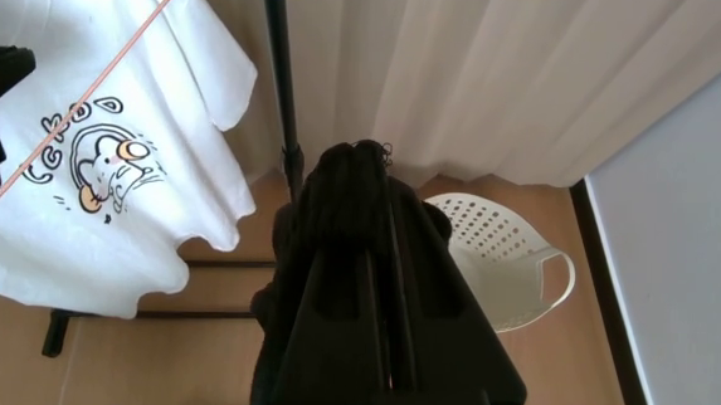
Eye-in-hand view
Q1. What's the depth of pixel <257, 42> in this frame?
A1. Pixel <257, 42> sits about 93cm away.

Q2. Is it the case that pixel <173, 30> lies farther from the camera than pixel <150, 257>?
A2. No.

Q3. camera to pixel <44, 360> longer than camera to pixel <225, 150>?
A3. Yes.

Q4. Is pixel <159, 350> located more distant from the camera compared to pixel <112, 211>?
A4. Yes.

